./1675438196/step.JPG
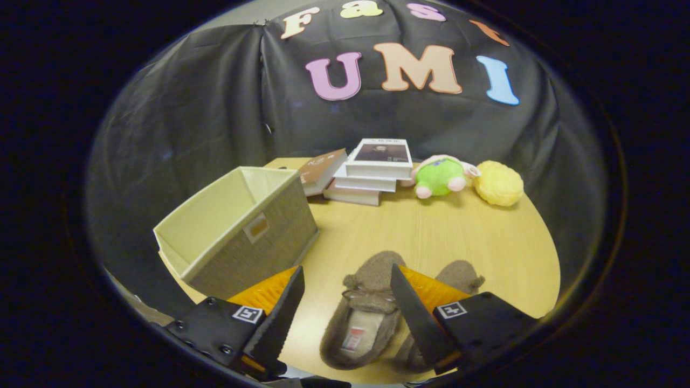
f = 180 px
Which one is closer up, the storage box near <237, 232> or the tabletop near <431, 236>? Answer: Weighing the storage box near <237, 232> against the tabletop near <431, 236> for camera distance, the nearer is the storage box.
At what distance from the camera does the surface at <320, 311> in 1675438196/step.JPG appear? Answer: Measured from the camera, the surface at <320, 311> in 1675438196/step.JPG is 23.6 cm away.
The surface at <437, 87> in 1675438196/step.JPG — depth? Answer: From where the picture was taken, the surface at <437, 87> in 1675438196/step.JPG is about 54.3 cm away.
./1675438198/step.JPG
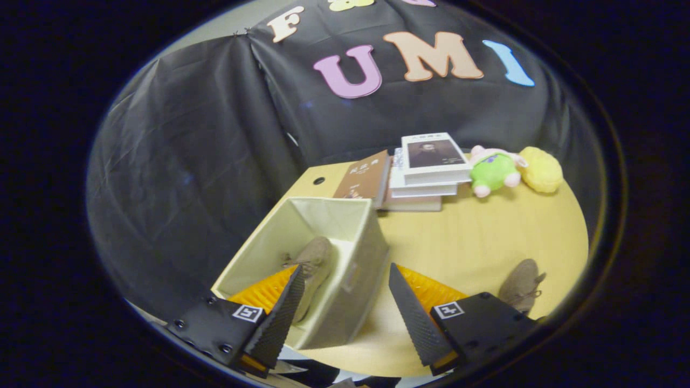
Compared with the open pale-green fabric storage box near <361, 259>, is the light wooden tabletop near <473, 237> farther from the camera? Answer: Yes.
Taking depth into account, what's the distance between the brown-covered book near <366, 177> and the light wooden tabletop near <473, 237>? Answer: The Euclidean distance from the brown-covered book near <366, 177> to the light wooden tabletop near <473, 237> measures 34.8 cm.
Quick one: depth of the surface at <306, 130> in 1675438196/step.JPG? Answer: The depth of the surface at <306, 130> in 1675438196/step.JPG is 90.4 cm.
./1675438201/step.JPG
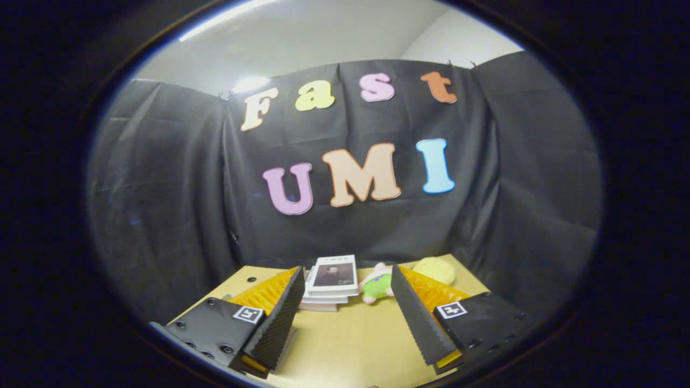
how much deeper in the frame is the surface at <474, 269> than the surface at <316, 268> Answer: How much farther the surface at <474, 269> is than the surface at <316, 268> from the camera: 18.2 cm.
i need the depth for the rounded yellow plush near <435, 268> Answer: The depth of the rounded yellow plush near <435, 268> is 54.2 cm.
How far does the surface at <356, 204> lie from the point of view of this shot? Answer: Relative to the camera, the surface at <356, 204> sits at a depth of 92.3 cm.
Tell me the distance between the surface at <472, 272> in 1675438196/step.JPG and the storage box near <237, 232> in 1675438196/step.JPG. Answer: The straight-line distance between the surface at <472, 272> in 1675438196/step.JPG and the storage box near <237, 232> in 1675438196/step.JPG is 35.9 cm.
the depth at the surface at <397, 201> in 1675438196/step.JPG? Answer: Measured from the camera, the surface at <397, 201> in 1675438196/step.JPG is 45.9 cm away.
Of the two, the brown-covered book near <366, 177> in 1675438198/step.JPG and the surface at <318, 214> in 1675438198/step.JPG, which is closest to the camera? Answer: In the depth comparison of the brown-covered book near <366, 177> in 1675438198/step.JPG and the surface at <318, 214> in 1675438198/step.JPG, the closer one is the surface at <318, 214> in 1675438198/step.JPG.
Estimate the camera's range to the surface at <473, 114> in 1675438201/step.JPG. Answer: The z-distance from the camera to the surface at <473, 114> in 1675438201/step.JPG is 73.4 cm.
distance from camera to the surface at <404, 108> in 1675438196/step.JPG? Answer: Relative to the camera, the surface at <404, 108> in 1675438196/step.JPG sits at a depth of 67.4 cm.
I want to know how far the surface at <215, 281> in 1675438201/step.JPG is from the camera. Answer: The estimated depth of the surface at <215, 281> in 1675438201/step.JPG from the camera is 71.4 cm.
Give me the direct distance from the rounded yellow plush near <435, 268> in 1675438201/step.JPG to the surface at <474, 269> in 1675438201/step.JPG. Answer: The rounded yellow plush near <435, 268> in 1675438201/step.JPG and the surface at <474, 269> in 1675438201/step.JPG are 60.7 cm apart.
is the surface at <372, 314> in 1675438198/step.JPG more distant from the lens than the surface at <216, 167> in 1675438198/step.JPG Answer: No.
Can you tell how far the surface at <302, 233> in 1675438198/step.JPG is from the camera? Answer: Measured from the camera, the surface at <302, 233> in 1675438198/step.JPG is 38.4 cm away.
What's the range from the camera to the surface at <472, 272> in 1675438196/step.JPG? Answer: The depth of the surface at <472, 272> in 1675438196/step.JPG is 22.1 cm.
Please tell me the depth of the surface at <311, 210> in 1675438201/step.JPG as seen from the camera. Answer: As far as I can tell, the surface at <311, 210> in 1675438201/step.JPG is 95.6 cm from the camera.
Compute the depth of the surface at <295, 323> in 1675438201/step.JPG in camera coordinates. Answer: The surface at <295, 323> in 1675438201/step.JPG appears at a camera distance of 43.3 cm.
